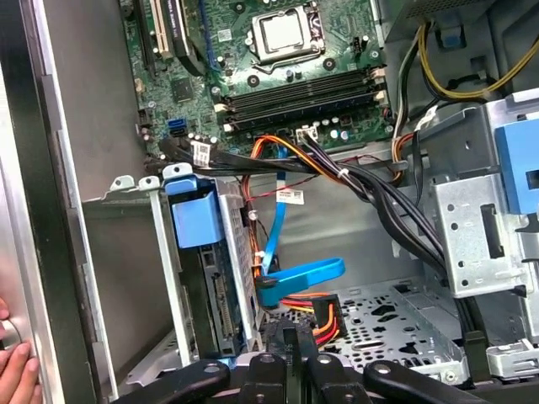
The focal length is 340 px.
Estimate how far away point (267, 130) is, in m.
0.318
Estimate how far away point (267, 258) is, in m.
0.277
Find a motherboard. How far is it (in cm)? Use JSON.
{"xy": [229, 71], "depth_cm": 32.6}
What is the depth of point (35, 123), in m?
0.179
